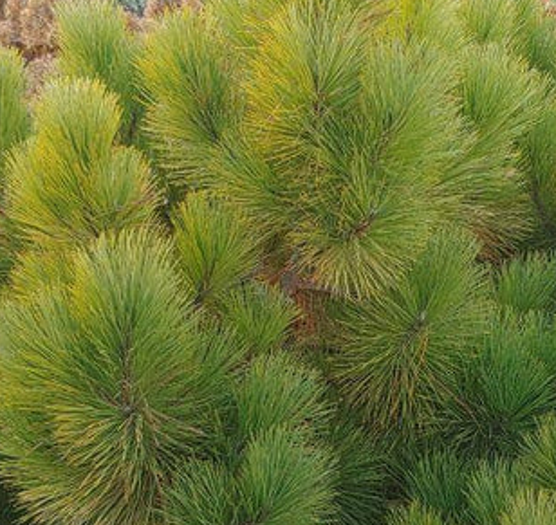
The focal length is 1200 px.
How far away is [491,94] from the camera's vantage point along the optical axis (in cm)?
191

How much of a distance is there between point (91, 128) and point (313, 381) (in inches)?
20.1

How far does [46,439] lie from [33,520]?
0.38 metres

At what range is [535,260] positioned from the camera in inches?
82.3

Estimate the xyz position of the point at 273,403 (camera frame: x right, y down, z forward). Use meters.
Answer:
(-0.01, 0.21, 1.79)

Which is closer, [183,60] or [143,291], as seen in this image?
[143,291]

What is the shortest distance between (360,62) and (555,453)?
0.65 m

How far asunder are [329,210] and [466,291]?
0.88 feet

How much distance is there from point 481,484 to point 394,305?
0.30 m

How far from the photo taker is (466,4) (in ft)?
7.57

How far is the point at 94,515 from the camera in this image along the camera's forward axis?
73.7 inches

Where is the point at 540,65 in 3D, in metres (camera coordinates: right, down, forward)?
(0.54, -0.41, 2.44)

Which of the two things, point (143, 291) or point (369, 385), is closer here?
point (143, 291)

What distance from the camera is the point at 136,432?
1737 mm

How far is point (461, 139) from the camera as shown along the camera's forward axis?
1851 mm

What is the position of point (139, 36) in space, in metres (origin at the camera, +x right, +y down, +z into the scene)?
(-0.28, -0.46, 2.49)

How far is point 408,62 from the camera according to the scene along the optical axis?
1723 millimetres

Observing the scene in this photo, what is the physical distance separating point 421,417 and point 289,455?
323 millimetres

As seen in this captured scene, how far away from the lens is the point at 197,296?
6.17ft

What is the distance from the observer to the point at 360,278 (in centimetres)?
180

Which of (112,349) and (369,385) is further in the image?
(369,385)
